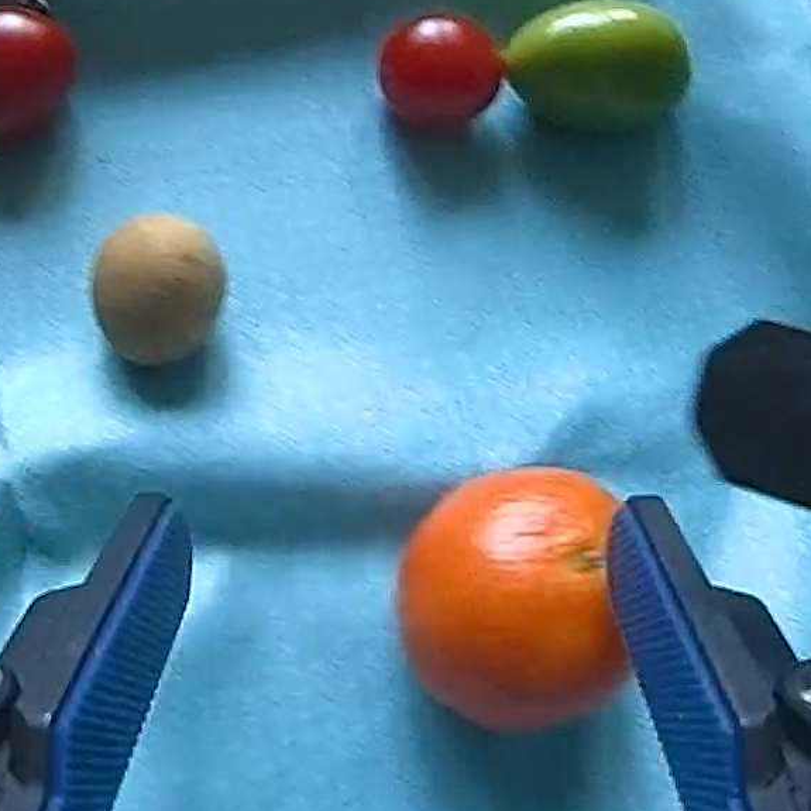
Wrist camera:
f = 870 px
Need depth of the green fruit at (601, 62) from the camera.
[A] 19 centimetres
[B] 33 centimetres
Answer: A
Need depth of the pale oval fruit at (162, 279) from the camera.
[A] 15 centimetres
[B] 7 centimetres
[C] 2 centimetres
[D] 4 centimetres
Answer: A
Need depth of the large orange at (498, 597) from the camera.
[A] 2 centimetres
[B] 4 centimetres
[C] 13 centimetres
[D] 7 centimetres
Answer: C
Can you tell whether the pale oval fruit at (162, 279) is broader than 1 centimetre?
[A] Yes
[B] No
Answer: A
